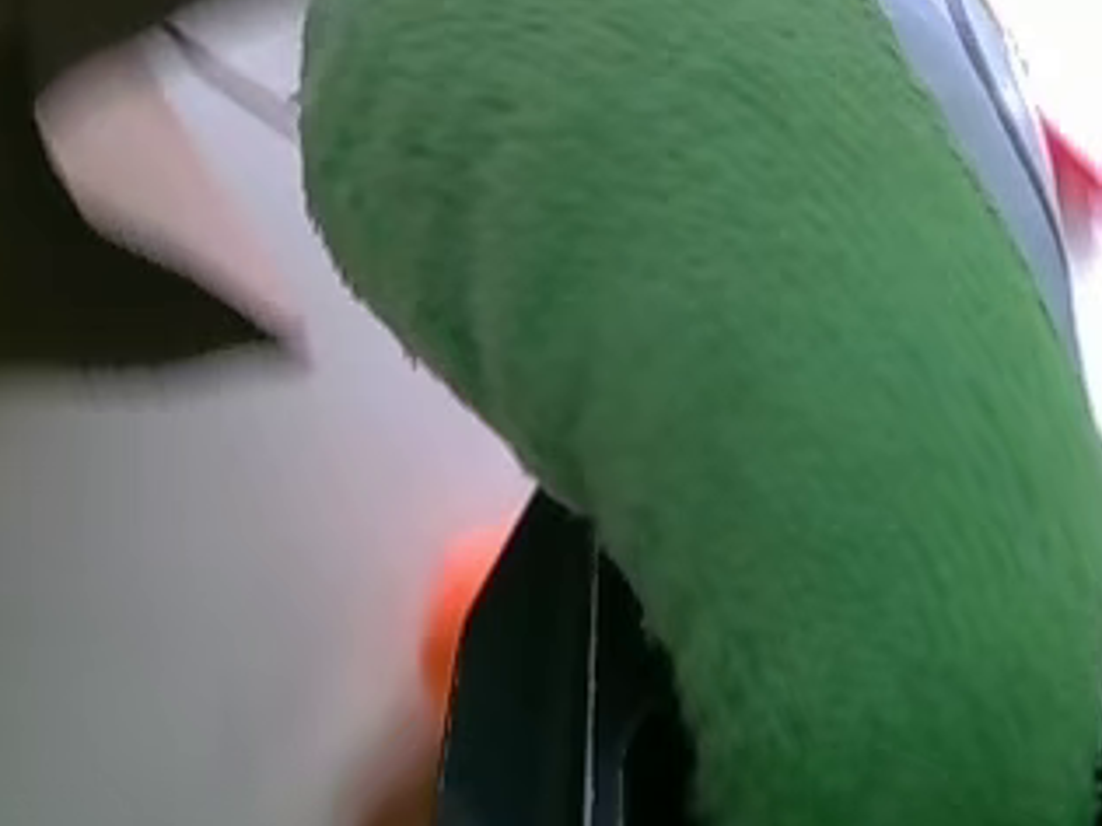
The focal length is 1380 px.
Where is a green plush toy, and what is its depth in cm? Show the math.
Position in the image: (634, 159)
Edge pixels: (558, 492), (1039, 249)
Span in pixels = √((1039 - 558)² + (492 - 249)²) = 539 px
Physical span ≈ 2.7 cm
Depth = focal length · physical span / span in pixels = 1380 · 2.7 / 539 = 6.9 cm
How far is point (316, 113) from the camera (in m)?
0.082
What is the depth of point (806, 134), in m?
0.065
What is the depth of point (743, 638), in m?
0.060
